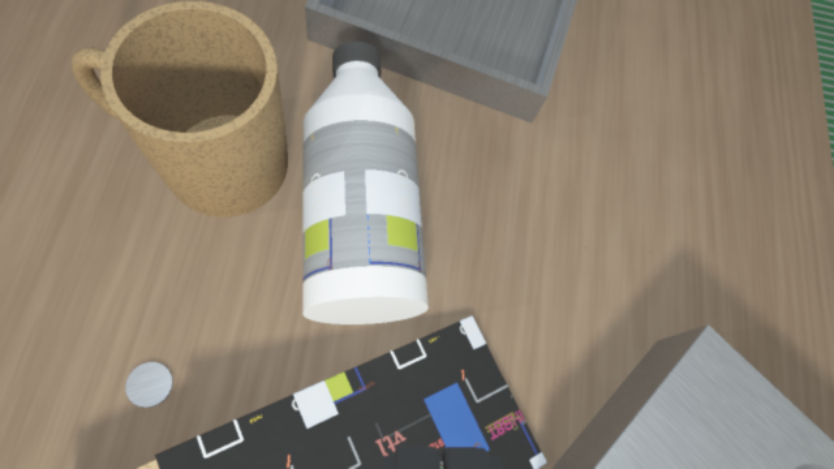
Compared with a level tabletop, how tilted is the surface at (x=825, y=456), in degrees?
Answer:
0°
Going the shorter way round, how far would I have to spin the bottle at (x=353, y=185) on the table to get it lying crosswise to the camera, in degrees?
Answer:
86°
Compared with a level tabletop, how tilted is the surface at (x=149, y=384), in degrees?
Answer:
0°
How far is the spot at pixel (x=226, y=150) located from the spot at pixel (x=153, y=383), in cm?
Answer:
13.5 centimeters
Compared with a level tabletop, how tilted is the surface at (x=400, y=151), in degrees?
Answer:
39°
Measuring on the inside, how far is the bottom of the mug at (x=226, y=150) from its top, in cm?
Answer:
9.3 centimeters
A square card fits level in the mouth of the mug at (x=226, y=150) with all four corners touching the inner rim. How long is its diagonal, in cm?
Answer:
6.9 centimeters
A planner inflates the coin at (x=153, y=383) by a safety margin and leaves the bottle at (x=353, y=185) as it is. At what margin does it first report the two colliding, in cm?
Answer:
8.0 centimeters
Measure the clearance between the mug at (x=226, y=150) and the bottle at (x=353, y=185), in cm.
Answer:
1.0 centimeters
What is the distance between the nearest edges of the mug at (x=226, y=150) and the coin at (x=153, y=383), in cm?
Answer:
8.9 centimeters
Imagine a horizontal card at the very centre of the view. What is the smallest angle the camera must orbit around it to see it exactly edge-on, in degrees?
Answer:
68°
